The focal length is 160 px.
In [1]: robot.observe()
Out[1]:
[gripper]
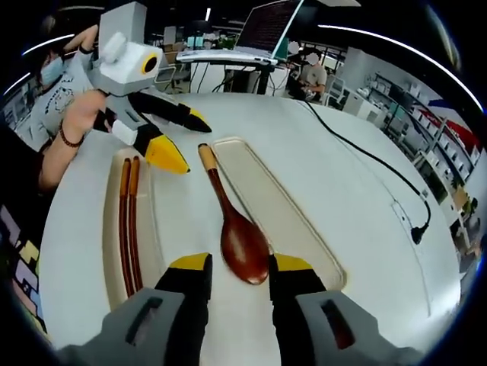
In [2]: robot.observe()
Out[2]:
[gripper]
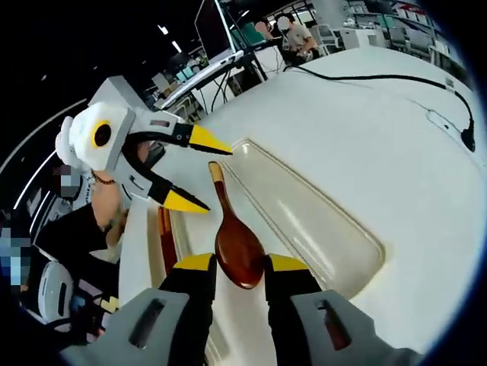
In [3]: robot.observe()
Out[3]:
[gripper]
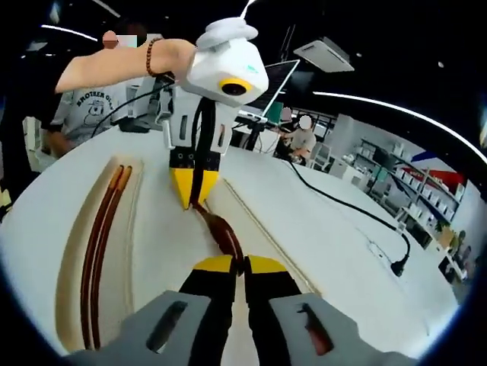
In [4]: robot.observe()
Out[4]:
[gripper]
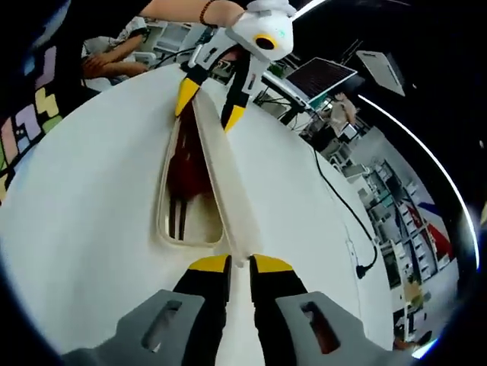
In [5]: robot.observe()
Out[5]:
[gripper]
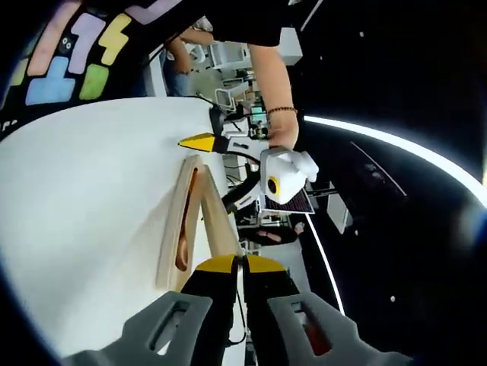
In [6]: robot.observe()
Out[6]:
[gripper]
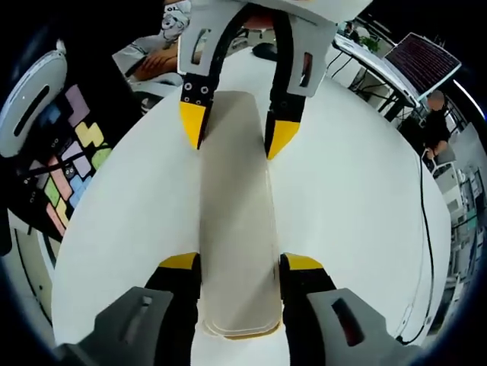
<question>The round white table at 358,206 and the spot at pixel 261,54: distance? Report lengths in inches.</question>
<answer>14 inches</answer>
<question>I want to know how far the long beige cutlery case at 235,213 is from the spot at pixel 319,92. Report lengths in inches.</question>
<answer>12 inches</answer>
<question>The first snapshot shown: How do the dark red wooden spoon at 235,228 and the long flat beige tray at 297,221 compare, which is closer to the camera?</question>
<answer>the dark red wooden spoon</answer>
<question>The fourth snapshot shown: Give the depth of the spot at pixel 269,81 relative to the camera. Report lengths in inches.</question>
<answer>16 inches</answer>
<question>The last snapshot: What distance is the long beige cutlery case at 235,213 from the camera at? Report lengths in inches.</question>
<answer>5 inches</answer>
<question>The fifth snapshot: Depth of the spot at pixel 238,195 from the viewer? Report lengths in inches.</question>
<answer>12 inches</answer>
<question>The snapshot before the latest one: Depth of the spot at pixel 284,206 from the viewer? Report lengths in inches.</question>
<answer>27 inches</answer>
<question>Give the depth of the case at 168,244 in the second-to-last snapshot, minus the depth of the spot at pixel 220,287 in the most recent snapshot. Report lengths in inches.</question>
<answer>3 inches</answer>
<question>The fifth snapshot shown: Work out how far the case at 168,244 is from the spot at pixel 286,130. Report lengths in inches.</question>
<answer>11 inches</answer>
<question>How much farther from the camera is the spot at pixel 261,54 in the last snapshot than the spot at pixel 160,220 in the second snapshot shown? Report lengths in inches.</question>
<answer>3 inches</answer>
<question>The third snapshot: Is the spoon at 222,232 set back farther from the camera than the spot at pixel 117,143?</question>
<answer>no</answer>
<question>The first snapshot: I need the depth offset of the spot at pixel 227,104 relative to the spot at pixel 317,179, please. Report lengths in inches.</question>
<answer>5 inches</answer>
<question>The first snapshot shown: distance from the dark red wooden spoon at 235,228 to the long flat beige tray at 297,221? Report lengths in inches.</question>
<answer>3 inches</answer>
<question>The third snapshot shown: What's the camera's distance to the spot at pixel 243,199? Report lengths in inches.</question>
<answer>9 inches</answer>
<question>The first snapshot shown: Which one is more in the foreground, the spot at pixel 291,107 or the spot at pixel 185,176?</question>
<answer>the spot at pixel 185,176</answer>
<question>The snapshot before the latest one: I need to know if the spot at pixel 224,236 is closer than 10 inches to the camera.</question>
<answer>yes</answer>
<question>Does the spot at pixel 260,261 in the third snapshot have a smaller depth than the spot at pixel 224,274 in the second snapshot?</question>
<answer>yes</answer>
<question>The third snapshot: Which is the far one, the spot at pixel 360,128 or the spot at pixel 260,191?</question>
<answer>the spot at pixel 360,128</answer>
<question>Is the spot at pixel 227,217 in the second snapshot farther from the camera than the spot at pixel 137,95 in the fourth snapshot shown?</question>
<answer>no</answer>
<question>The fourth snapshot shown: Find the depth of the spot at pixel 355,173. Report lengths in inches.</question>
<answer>91 inches</answer>
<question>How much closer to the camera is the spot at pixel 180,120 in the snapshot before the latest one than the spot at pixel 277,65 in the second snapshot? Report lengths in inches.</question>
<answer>45 inches</answer>
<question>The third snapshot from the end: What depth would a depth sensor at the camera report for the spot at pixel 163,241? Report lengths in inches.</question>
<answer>4 inches</answer>
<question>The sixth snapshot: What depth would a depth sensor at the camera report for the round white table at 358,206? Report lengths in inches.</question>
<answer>6 inches</answer>
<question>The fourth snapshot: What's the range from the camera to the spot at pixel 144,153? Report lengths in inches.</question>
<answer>6 inches</answer>
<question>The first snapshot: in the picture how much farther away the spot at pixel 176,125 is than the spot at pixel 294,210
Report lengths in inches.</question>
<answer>3 inches</answer>
